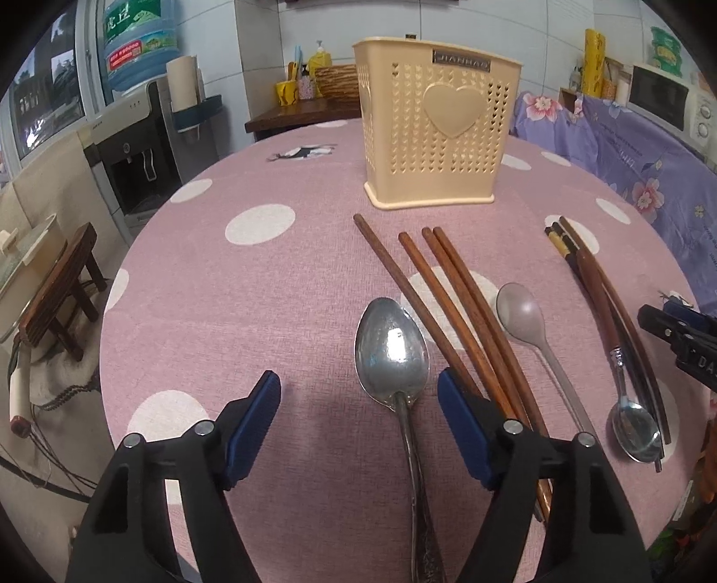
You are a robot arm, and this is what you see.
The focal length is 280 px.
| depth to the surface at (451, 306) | 160 mm. |
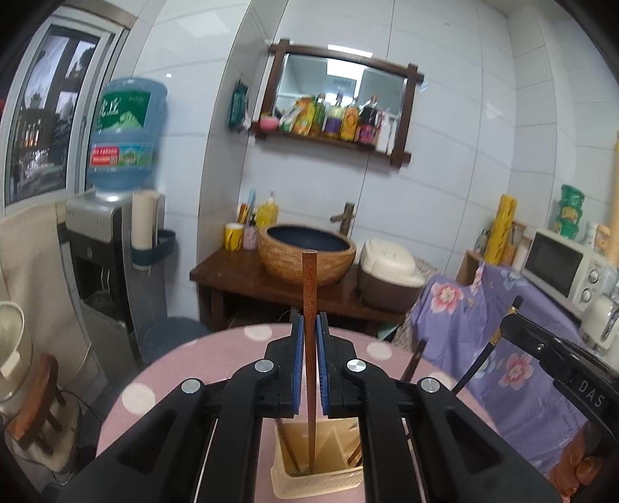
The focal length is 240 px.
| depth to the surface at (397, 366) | 518 mm. |
